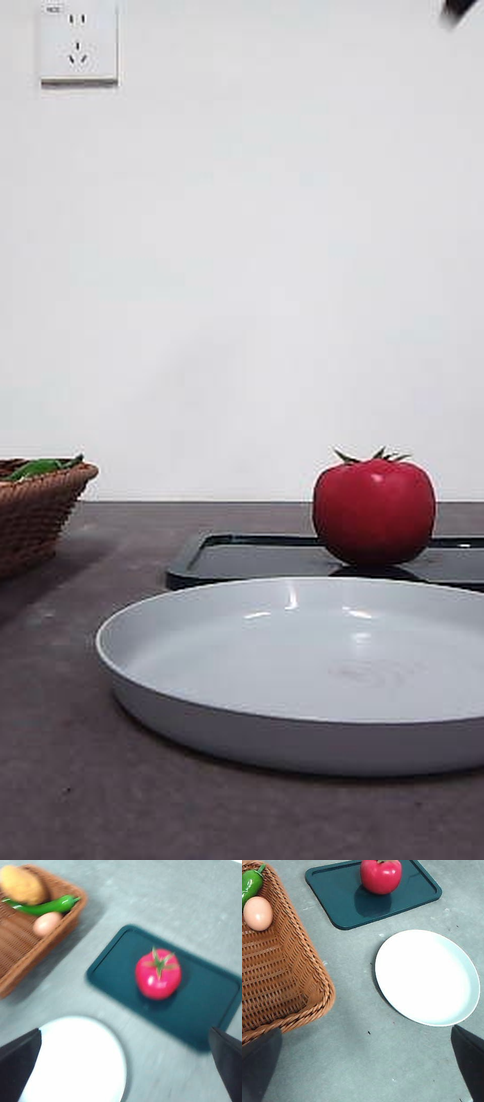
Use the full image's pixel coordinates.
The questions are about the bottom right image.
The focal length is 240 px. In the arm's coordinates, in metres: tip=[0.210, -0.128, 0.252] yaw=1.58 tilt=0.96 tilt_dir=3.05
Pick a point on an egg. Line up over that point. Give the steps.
Egg: at (258, 912)
Where the gripper would land: (343, 1096)
Error right in the image ≈ -0.148 m
Error up in the image ≈ 0.242 m
Image right, in the arm's axes = (cos(yaw), sin(yaw)) = (cos(1.58), sin(1.58)) = (-0.009, 1.000)
Image up, in the arm's axes = (-sin(yaw), cos(yaw)) = (-1.000, -0.009)
Move = error right × image right + error up × image up = -0.148 × (-0.009, 1.000) + 0.242 × (-1.000, -0.009) = (-0.241, -0.150) m
New position = tip + move = (0.210, -0.128) + (-0.241, -0.150) = (-0.031, -0.278) m
Length of the move = √((-0.241)² + (-0.150)²) = 0.284 m
Lined up before the move (within 0.02 m)? 0.284 ≥ 0.02, so no
